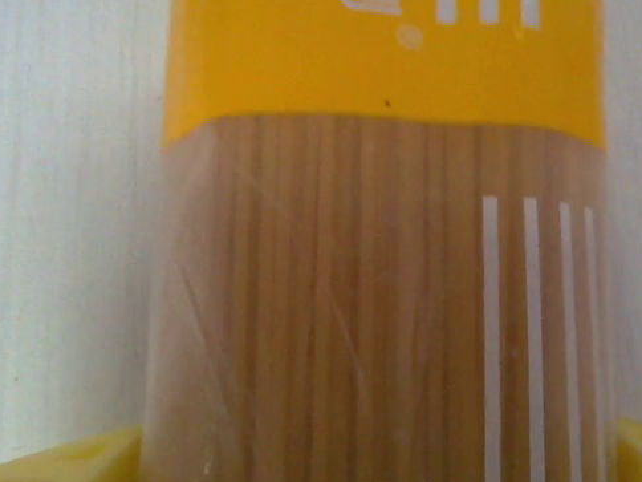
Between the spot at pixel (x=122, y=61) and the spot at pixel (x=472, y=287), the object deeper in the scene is the spot at pixel (x=122, y=61).
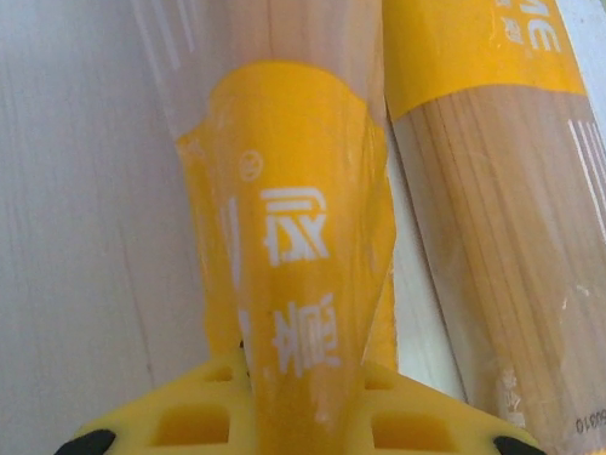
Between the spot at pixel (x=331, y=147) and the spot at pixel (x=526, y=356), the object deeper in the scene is the spot at pixel (x=526, y=356).
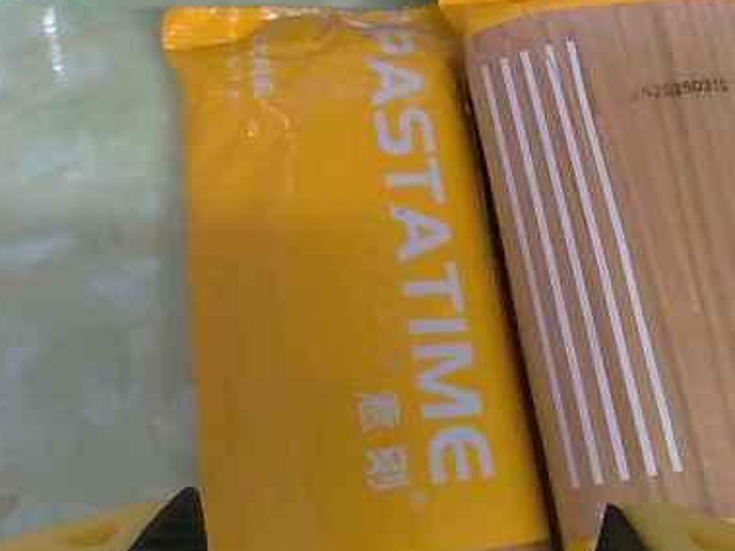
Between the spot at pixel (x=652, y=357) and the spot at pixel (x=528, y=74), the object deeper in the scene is the spot at pixel (x=528, y=74).
